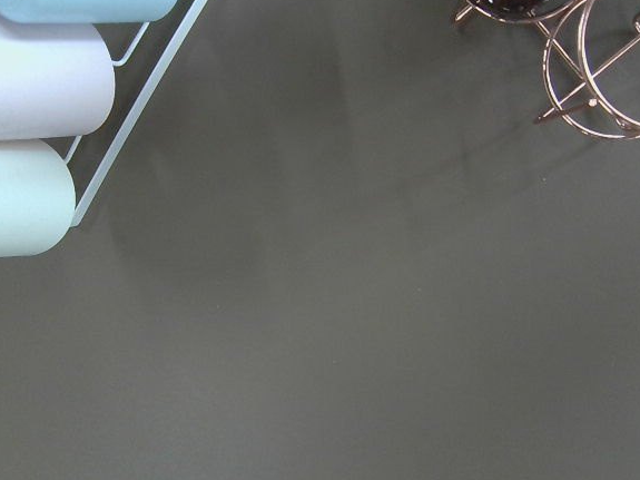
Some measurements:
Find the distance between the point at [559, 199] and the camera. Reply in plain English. Looks like 0.364 m.
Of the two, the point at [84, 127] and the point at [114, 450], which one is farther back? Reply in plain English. The point at [114, 450] is deeper.
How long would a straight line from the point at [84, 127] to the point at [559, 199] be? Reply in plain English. About 0.316 m, straight-line.
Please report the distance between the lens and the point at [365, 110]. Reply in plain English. 0.372 m or so.
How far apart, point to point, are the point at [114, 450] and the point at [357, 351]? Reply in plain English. They're about 0.224 m apart.
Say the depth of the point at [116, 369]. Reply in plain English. 0.427 m or so.
